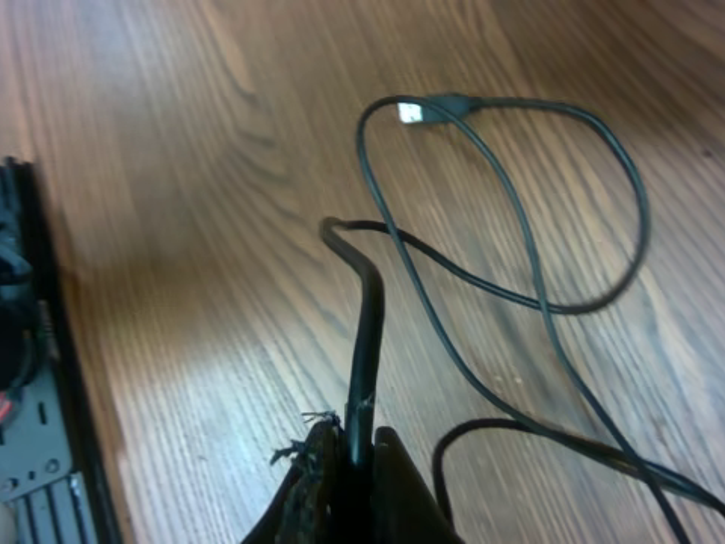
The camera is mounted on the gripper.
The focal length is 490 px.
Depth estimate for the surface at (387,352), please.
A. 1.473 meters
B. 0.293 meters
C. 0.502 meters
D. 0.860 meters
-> B.
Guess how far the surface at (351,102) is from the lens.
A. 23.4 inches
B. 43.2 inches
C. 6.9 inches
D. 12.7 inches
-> D.
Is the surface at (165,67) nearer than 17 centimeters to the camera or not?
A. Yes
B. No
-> B.
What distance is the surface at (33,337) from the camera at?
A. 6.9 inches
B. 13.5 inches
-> B.
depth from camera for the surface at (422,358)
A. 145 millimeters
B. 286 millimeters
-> B.
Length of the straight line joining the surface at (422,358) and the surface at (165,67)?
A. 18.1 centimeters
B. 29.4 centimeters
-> B.
